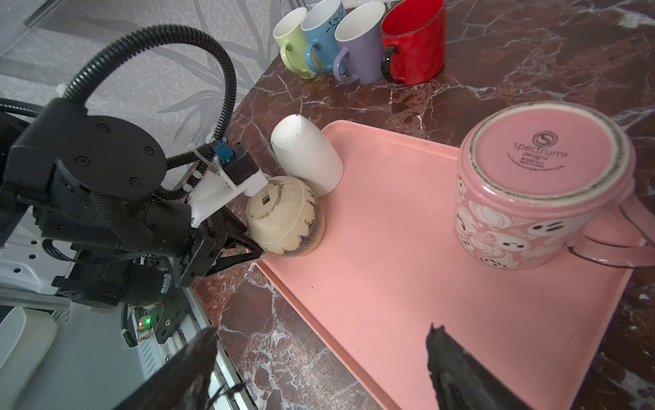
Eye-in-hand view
Someone sees this photo directly on a screen. Which half, right or left, should they look at to find the pink ghost-print mug seen at x=547, y=158?
Answer:
right
With sorted(objs, key=lambda o: -o.x), would the pink ghost-print mug seen at x=547, y=158 appear before or after a detection at the image's centre column?
Answer:
before
